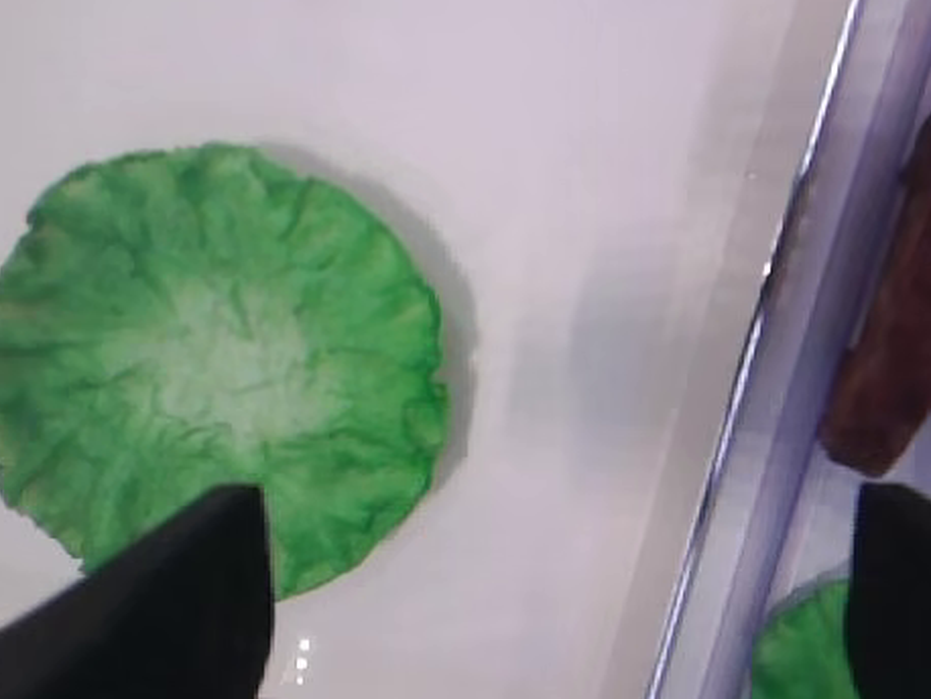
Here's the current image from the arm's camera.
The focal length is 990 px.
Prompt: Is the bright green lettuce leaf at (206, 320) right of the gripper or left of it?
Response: Left.

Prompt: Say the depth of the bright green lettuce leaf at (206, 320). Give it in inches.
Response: Around 10.1 in.

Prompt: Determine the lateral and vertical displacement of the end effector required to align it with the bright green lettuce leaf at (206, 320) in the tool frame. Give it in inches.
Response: Left by 3.6 in, then down by 0.8 in.

